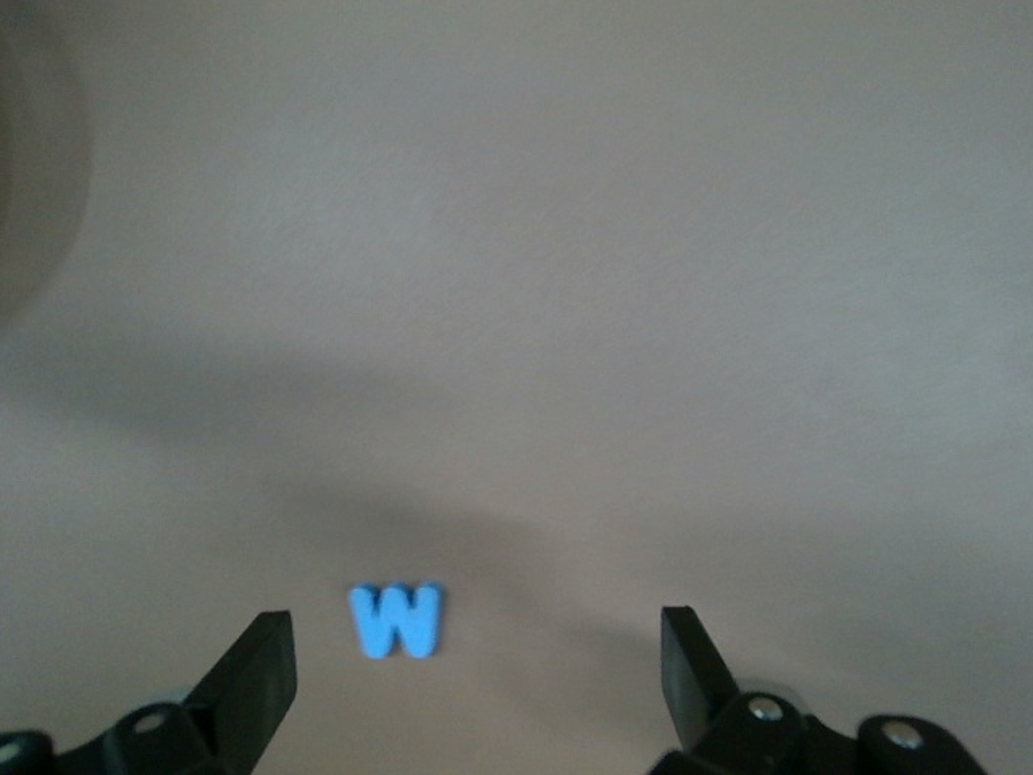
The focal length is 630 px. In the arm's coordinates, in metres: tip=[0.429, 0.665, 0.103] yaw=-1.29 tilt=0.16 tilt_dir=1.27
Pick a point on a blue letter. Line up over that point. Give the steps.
Blue letter: at (384, 614)
Where the gripper would land: (525, 521)
Error right in the image ≈ -0.060 m
Error up in the image ≈ -0.040 m
Image right, in the arm's axes = (cos(yaw), sin(yaw)) = (cos(-1.29), sin(-1.29)) = (0.277, -0.961)
Image up, in the arm's axes = (-sin(yaw), cos(yaw)) = (0.961, 0.277)
Move = error right × image right + error up × image up = -0.060 × (0.277, -0.961) + (-0.040) × (0.961, 0.277) = (-0.055, 0.047) m
New position = tip + move = (0.429, 0.665) + (-0.055, 0.047) = (0.374, 0.712) m
Length of the move = √((-0.055)² + 0.047²) = 0.072 m
Lined up before the move (within 0.02 m)? 0.072 ≥ 0.02, so no
